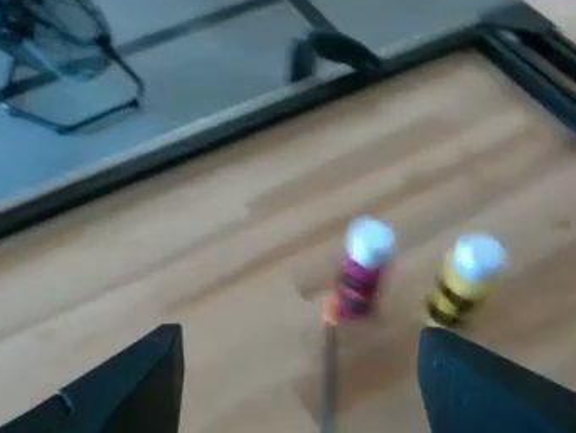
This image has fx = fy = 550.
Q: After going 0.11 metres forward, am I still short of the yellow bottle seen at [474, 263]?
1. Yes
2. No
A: 1. Yes
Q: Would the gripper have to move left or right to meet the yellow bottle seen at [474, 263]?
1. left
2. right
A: 2. right
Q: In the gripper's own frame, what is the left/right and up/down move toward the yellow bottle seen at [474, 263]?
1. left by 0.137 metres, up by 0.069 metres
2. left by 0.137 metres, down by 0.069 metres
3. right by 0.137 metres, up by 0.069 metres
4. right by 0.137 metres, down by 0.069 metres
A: 4. right by 0.137 metres, down by 0.069 metres
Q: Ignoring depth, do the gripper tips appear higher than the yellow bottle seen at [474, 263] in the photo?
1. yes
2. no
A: 2. no
